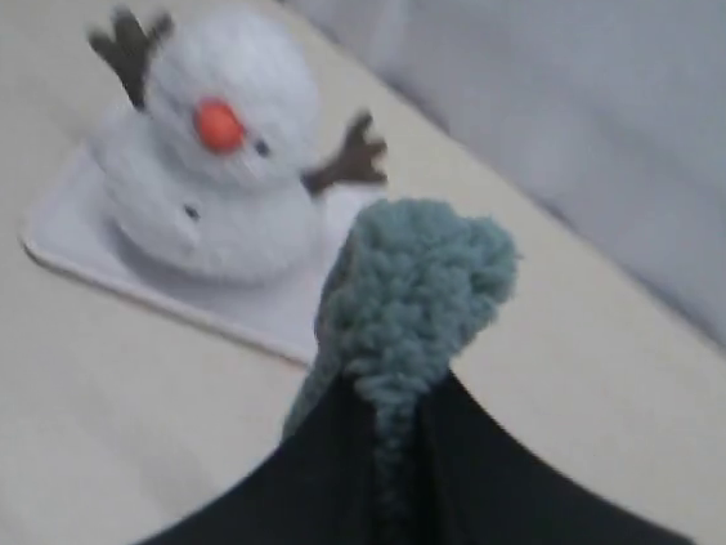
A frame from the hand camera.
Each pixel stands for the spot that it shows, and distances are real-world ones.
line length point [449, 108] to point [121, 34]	36.1 centimetres
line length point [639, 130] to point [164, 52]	41.3 centimetres
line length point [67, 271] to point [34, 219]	5.2 centimetres
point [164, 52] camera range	38.1 centimetres
